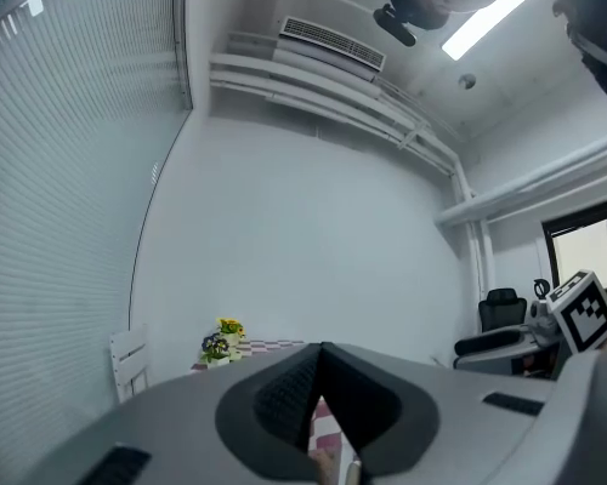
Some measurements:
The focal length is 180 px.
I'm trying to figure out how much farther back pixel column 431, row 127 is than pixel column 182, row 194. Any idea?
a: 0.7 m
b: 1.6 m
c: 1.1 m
a: 0.7 m

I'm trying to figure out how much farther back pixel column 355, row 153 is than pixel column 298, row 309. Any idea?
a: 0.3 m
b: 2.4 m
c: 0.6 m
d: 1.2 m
c: 0.6 m

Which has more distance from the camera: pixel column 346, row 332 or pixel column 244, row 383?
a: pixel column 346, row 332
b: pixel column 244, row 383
a: pixel column 346, row 332

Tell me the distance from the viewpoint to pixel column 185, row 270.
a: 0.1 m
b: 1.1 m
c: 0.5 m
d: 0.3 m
b: 1.1 m

